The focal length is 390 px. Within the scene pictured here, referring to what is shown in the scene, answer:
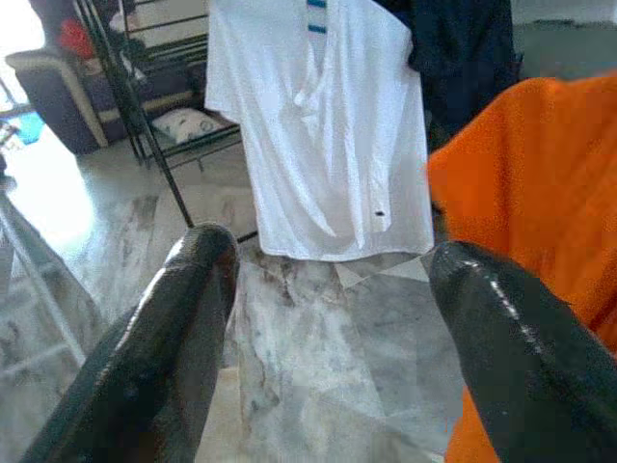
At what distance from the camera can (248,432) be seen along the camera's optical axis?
0.829 m

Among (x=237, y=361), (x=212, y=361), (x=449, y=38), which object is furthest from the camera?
(x=237, y=361)

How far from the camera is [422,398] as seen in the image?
2.763 ft

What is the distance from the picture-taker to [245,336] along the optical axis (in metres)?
1.015

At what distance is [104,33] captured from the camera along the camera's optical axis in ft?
3.753

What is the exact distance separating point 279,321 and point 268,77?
1.993 ft

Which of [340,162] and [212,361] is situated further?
[340,162]

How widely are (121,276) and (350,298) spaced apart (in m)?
0.734

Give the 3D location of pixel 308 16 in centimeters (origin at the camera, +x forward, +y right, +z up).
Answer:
(66.2, -0.7, 36.1)

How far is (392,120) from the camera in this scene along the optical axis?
747mm

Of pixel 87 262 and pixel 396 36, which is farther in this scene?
pixel 87 262

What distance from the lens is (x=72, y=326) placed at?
110.3 cm

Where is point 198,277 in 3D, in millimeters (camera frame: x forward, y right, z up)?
(73, -21, -9)

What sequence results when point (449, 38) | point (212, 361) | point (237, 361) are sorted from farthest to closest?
point (237, 361), point (449, 38), point (212, 361)

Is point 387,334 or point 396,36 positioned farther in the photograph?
point 387,334

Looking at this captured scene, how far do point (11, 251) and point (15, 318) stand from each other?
0.494 metres

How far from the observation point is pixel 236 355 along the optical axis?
0.975 meters

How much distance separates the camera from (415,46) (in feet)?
2.209

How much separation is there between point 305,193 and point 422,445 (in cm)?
56.8

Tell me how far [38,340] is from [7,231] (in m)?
0.430

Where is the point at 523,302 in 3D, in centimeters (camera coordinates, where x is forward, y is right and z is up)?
(6.8, 3.7, -1.3)

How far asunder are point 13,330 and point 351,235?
1.003 metres

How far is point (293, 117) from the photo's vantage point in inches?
30.56
